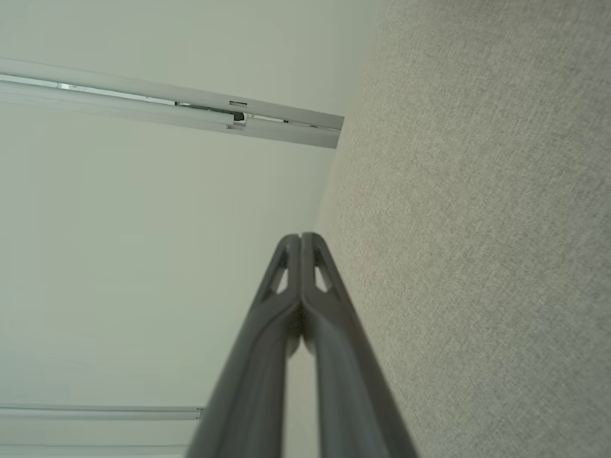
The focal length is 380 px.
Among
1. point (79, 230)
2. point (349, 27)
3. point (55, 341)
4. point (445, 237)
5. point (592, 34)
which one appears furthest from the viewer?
point (55, 341)

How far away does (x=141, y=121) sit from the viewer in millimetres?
713

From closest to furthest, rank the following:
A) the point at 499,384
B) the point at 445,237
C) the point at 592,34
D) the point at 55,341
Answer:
the point at 592,34
the point at 499,384
the point at 445,237
the point at 55,341

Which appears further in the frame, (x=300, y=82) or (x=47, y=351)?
(x=47, y=351)

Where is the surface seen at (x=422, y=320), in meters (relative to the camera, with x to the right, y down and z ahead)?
(0.074, 0.058, 0.243)

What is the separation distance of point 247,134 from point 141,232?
1.109 ft

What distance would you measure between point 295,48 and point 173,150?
317 millimetres

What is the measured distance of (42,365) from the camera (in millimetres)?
1004

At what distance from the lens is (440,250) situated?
0.760 ft

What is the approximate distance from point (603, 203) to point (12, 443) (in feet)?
5.101

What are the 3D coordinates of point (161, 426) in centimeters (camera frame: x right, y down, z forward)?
(-45.2, 62.0, 117.0)

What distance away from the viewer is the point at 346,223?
1.261ft

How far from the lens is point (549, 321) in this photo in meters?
0.163

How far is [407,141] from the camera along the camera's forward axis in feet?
0.914

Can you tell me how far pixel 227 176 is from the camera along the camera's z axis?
808 millimetres

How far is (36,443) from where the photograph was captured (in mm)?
1122

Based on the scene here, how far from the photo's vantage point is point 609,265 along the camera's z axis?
0.466ft

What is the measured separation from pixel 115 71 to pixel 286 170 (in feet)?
1.262

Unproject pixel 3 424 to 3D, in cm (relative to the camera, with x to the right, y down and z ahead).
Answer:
(-89.1, 57.9, 105.5)

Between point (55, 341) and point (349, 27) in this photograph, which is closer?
point (349, 27)

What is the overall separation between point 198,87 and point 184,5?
0.144m

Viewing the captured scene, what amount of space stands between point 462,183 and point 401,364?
0.129 m

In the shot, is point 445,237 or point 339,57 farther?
point 339,57
